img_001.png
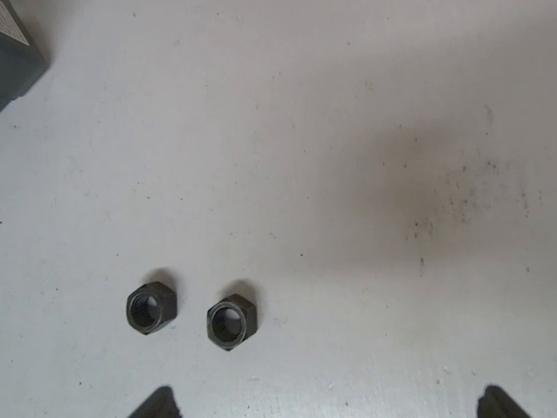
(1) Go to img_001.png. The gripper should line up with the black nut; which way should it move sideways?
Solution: Left.
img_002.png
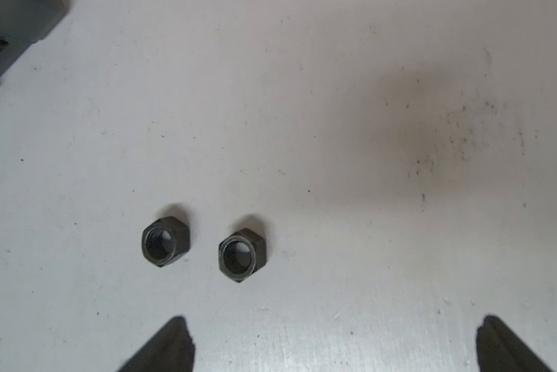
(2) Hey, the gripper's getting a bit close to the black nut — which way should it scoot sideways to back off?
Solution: Right.
